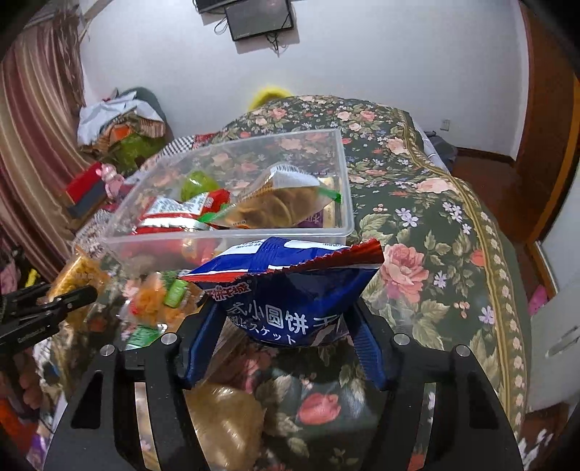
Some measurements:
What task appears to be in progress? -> A gripper appears to be moving packaged items into or out of a clear container.
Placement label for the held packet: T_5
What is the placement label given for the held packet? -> The placement label given for the held packet is T_5.
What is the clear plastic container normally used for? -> It is normally used for storing and organising items.
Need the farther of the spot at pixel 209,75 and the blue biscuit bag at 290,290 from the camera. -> spot at pixel 209,75
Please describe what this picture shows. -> The picture shows a gripper holding a blue and red packet over a surface covered in dark floral fabric, with a clear container of packets and other packages nearby.
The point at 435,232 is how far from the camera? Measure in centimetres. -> 18.6
